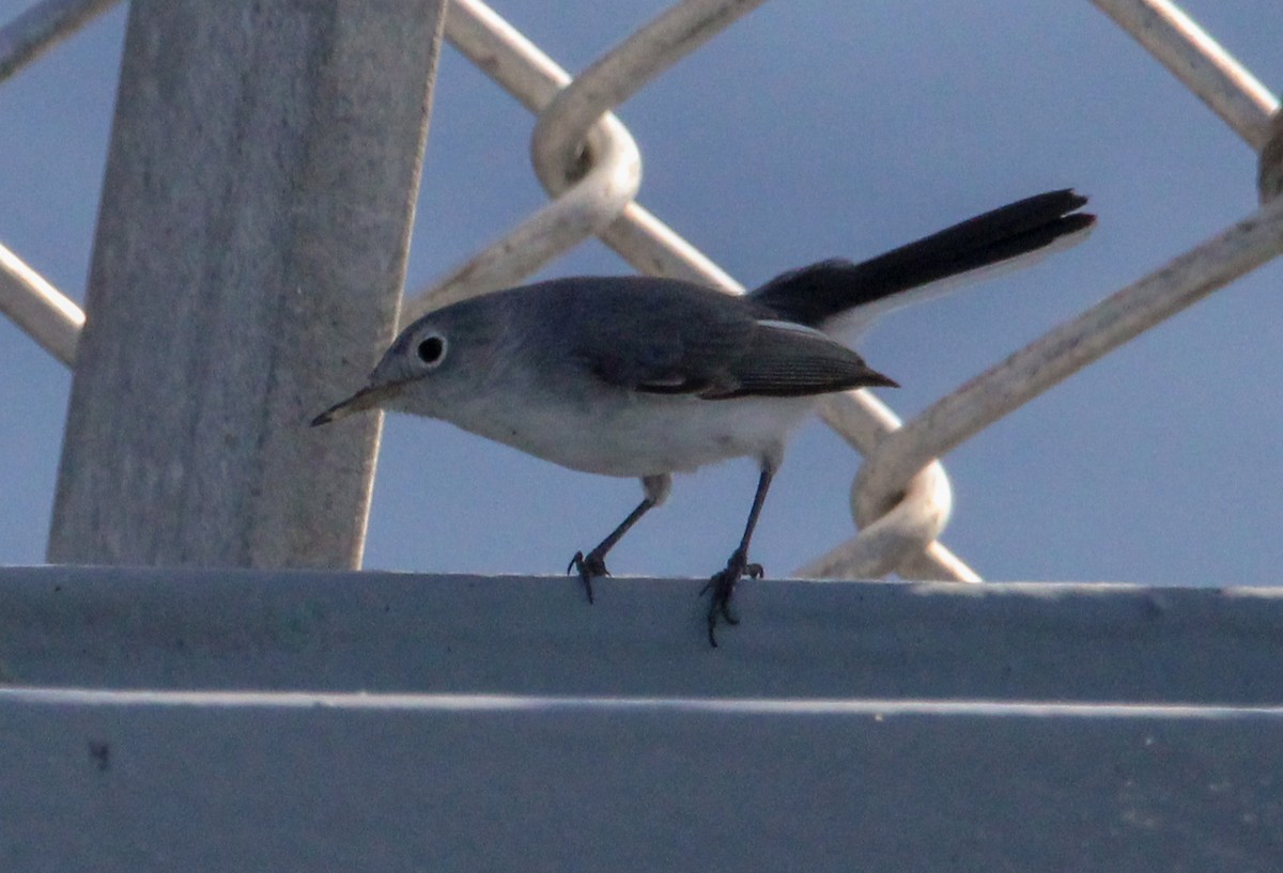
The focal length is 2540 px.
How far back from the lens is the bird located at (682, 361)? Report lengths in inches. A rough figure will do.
13 in.

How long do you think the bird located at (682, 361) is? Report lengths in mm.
107 mm.

